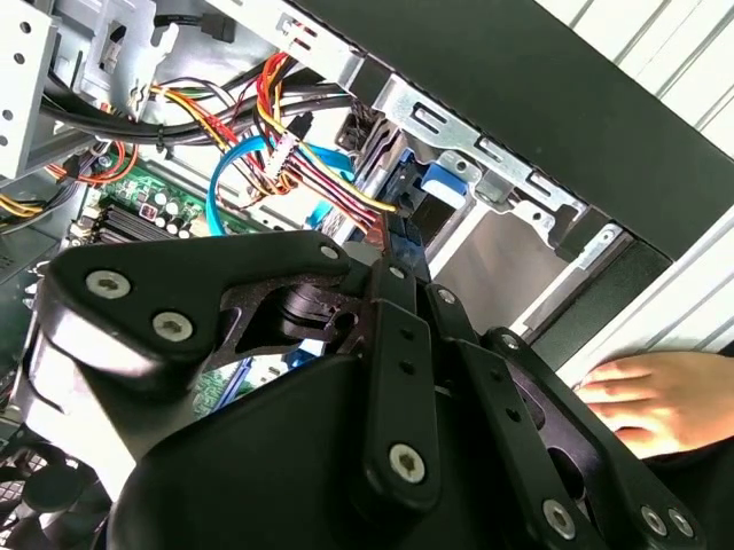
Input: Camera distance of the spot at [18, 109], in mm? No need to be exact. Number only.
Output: 151
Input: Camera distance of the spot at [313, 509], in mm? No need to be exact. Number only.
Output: 60
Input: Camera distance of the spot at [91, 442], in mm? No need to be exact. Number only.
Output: 69
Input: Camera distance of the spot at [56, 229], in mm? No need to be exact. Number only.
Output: 345
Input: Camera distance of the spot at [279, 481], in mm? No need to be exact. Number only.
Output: 62
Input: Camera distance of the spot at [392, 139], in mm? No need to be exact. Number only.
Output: 207
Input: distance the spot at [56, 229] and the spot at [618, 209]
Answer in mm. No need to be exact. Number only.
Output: 377
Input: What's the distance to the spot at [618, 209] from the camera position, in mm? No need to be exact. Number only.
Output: 154
